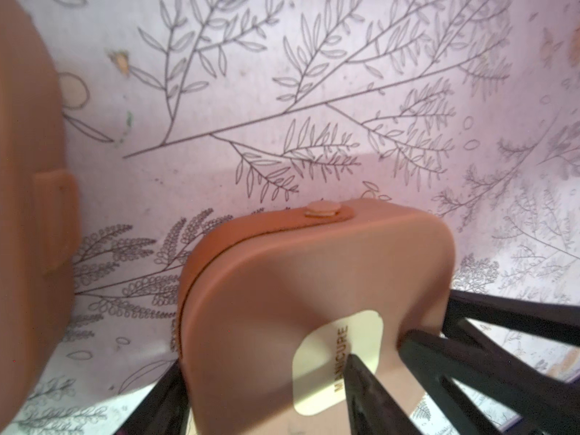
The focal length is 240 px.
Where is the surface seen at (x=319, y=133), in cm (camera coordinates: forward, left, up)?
(8.8, -1.0, 2.8)

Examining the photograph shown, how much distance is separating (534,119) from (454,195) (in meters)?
0.06

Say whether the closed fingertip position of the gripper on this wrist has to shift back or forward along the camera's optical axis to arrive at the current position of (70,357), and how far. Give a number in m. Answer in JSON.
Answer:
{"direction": "back", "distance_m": 0.023}

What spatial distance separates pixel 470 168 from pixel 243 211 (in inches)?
4.52

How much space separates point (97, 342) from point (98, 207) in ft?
0.14

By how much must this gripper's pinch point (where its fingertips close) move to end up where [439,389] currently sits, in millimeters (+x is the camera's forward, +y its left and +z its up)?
(5, -66, -10)

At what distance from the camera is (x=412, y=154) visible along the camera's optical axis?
10.9 centimetres

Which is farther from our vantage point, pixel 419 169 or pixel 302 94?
pixel 419 169

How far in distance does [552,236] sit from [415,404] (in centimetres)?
15.4

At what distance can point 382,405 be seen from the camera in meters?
0.07

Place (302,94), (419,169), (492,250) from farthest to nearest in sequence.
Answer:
1. (492,250)
2. (419,169)
3. (302,94)

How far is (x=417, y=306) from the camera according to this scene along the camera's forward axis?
0.10m

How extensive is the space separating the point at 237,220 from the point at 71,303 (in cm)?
5.3

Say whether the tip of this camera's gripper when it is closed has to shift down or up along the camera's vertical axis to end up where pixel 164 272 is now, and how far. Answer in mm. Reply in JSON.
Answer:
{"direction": "up", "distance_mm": 36}

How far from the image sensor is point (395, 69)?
3.70 inches

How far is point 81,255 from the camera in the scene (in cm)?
6.6

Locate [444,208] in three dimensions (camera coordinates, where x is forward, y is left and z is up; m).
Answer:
(0.127, -0.076, 0.004)

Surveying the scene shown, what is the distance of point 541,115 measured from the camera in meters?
0.14

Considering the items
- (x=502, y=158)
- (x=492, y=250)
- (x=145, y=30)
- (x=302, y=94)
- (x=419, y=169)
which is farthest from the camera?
(x=492, y=250)

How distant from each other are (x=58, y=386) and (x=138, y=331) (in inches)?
1.14

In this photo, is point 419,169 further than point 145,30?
Yes

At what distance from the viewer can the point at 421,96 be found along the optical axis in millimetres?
102

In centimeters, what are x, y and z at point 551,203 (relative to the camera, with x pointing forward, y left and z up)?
(16.9, -16.6, 0.8)

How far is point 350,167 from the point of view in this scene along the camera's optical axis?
0.318ft

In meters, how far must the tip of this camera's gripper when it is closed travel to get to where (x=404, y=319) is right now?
0.05

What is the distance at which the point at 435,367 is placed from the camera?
96 millimetres

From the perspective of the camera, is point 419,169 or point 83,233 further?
point 419,169
